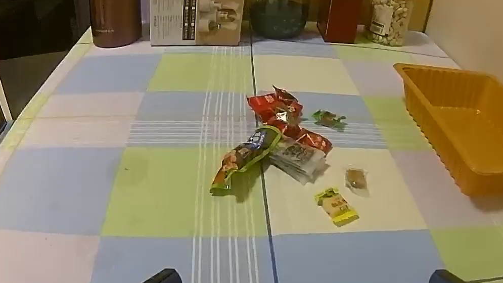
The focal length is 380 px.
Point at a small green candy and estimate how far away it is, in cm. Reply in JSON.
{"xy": [329, 118], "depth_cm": 53.0}
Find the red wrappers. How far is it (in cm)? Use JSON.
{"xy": [276, 106], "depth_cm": 49.2}
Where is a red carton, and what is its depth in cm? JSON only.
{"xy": [341, 8], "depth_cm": 72.1}
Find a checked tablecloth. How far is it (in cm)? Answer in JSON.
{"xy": [195, 190], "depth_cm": 41.0}
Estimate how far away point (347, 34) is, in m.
0.763
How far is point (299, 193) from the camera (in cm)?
42.5
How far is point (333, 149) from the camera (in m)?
0.495
